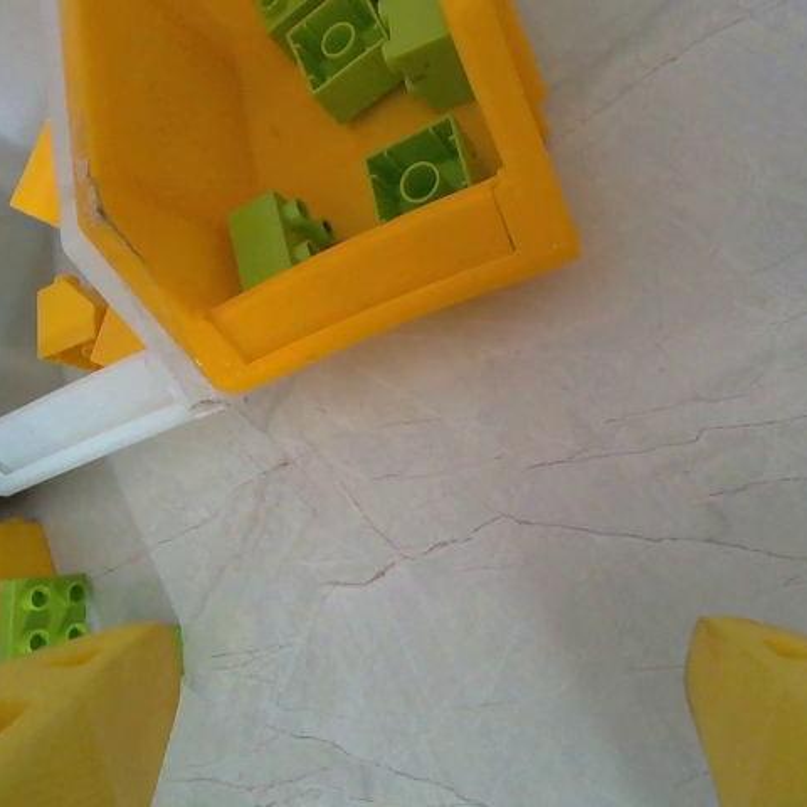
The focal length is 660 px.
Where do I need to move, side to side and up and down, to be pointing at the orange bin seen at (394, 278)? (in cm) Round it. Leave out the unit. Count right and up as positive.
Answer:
-1, 2
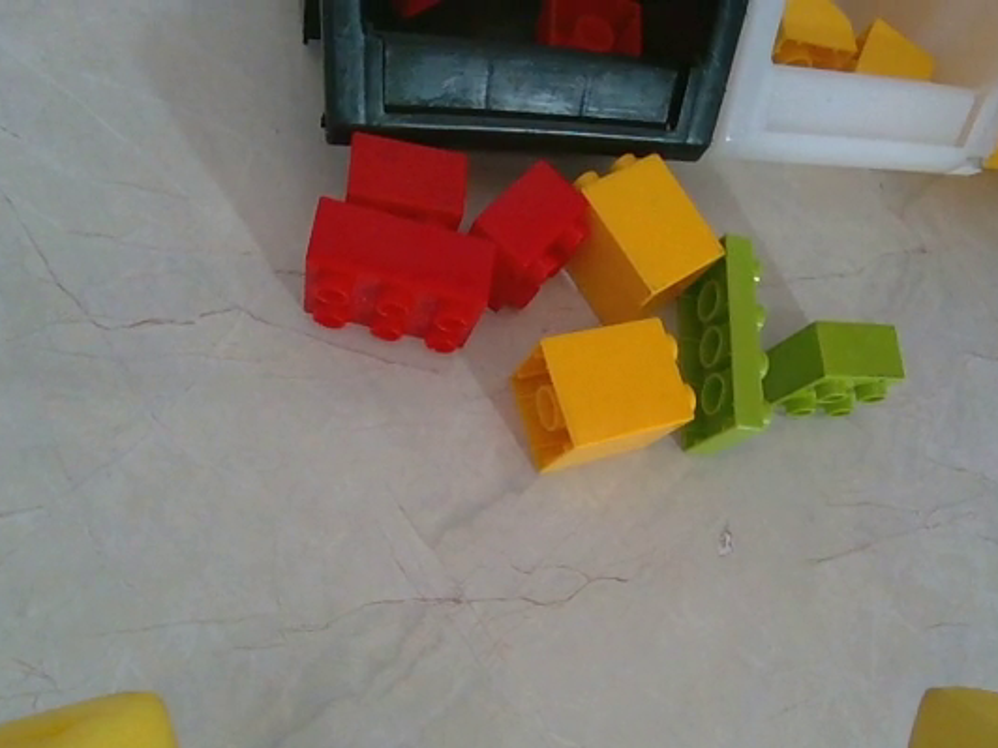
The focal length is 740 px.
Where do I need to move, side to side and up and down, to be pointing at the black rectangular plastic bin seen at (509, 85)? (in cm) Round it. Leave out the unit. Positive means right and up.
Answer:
-1, 7
